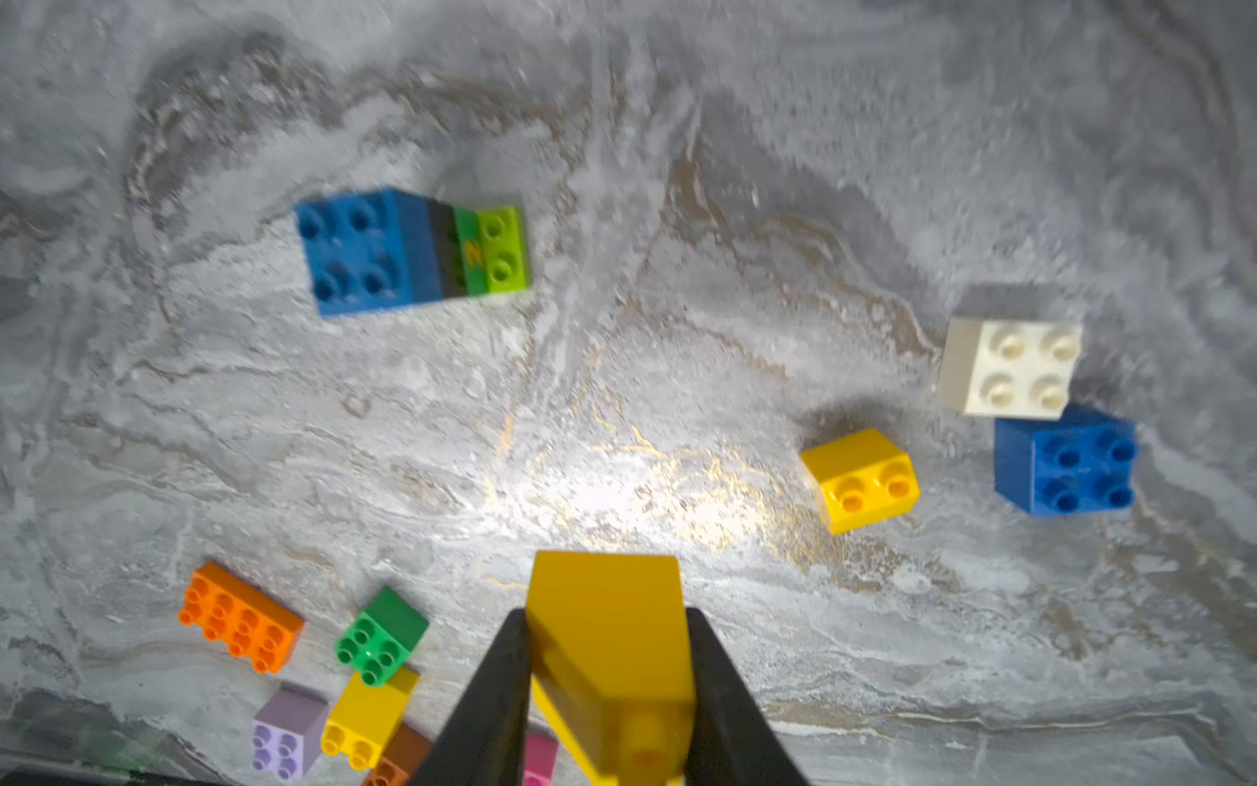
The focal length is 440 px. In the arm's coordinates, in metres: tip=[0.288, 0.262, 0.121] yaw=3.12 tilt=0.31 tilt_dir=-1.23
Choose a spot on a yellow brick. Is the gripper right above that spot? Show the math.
Yellow brick: at (606, 646)
Spot straight below the gripper: (612, 636)
Offset right in the image ≈ 0.000 m
Offset up in the image ≈ 0.009 m (as if seen from straight overhead; perspective puts the point's pixel below the landing spot)
Image right, in the arm's axes = (cos(yaw), sin(yaw)) = (cos(3.12), sin(3.12)) = (-1.000, 0.022)
Image up, in the arm's axes = (-sin(yaw), cos(yaw)) = (-0.022, -1.000)
Move = offset right × image right + offset up × image up = 0.000 × (-1.000, 0.022) + 0.009 × (-0.022, -1.000) = (0.000, -0.009) m
Target = tip + move = (0.288, 0.262) + (0.000, -0.009) = (0.288, 0.253) m
Distance to move = √(0.000² + (-0.009)²) = 0.009 m
Lined up (within 0.02 m)? 0.009 < 0.02, so yes
